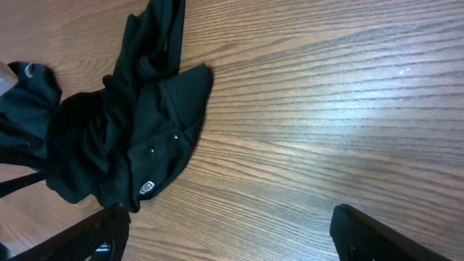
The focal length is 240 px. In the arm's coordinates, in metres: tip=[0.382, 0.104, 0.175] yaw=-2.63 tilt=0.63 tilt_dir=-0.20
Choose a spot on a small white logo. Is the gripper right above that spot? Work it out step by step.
Small white logo: at (148, 185)
Spot straight below the gripper: (312, 156)
Gap right in the picture: about -0.232 m
Gap up in the picture: about -0.058 m
Picture right, in the arm's axes = (cos(yaw), sin(yaw)) = (cos(-2.63), sin(-2.63)) = (-0.872, -0.490)
Picture up, in the arm's axes = (-sin(yaw), cos(yaw)) = (0.490, -0.872)
Move = gap right * picture right + gap up * picture up = -0.232 * (-0.872, -0.490) + (-0.058) * (0.490, -0.872) = (0.174, 0.164) m
Goal = tip + move = (0.382, 0.104) + (0.174, 0.164) = (0.556, 0.268) m
Distance to move = sqrt(0.174^2 + 0.164^2) = 0.239 m
Lined up (within 0.02 m)? 0.239 >= 0.02, so no
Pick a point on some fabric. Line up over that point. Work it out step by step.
Fabric: at (123, 133)
Spot straight below the gripper: (312, 156)
Gap right in the picture: about -0.262 m
Gap up in the picture: about 0.021 m
Picture right, in the arm's axes = (cos(yaw), sin(yaw)) = (cos(-2.63), sin(-2.63)) = (-0.872, -0.490)
Picture up, in the arm's axes = (-sin(yaw), cos(yaw)) = (0.490, -0.872)
Move = gap right * picture right + gap up * picture up = -0.262 * (-0.872, -0.490) + 0.021 * (0.490, -0.872) = (0.239, 0.110) m
Goal = tip + move = (0.382, 0.104) + (0.239, 0.110) = (0.621, 0.214) m
Distance to move = sqrt(0.239^2 + 0.110^2) = 0.263 m
Lined up before the move (within 0.02 m)? 0.263 >= 0.02, so no
